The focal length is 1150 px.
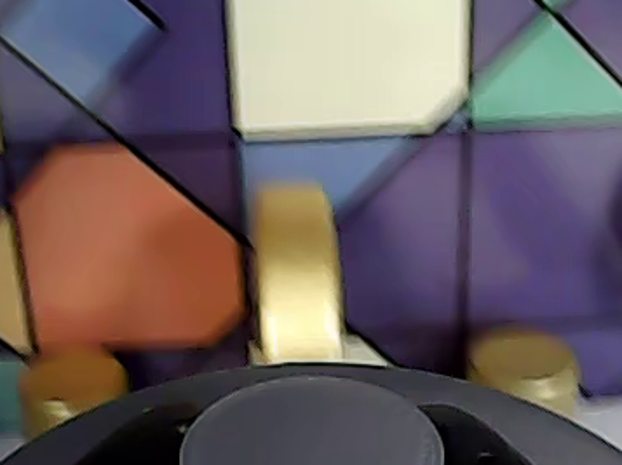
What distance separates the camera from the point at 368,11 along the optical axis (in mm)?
327

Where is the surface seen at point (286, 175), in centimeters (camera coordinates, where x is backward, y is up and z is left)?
(-34.7, 1.7, 0.7)

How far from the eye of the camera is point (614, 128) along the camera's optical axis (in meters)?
0.343

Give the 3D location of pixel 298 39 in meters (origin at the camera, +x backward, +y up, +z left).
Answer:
(-0.330, 0.056, 0.004)

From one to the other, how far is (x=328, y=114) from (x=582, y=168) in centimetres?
8.0

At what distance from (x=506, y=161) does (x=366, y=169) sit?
0.042 meters

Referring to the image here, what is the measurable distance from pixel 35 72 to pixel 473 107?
5.10 inches

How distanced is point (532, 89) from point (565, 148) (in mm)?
22

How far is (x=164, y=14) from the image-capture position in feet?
1.069

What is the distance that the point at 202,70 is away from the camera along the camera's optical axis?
0.333 metres

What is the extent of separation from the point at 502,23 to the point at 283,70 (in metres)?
0.065

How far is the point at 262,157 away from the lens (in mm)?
344

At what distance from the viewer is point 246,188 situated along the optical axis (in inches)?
13.72

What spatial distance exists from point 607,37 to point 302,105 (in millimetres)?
92

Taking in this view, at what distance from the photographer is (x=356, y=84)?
1.102 feet

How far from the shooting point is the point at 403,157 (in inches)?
13.61

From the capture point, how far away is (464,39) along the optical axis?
331 millimetres

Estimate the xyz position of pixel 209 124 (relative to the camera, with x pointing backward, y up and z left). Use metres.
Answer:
(-0.340, 0.032, 0.030)
